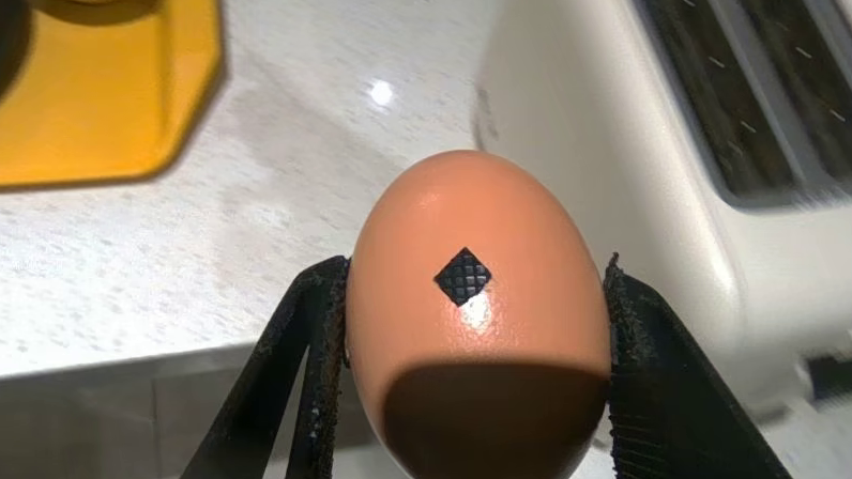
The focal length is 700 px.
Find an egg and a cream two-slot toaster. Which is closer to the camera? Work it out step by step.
Egg: pixel (474, 303), depth ≈ 10.8 cm
Cream two-slot toaster: pixel (698, 94), depth ≈ 26.0 cm
Compare the depths: 10.8 < 26.0
Closer to the camera: egg
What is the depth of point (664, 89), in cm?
24.4
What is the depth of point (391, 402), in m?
0.117
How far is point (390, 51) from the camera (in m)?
0.437
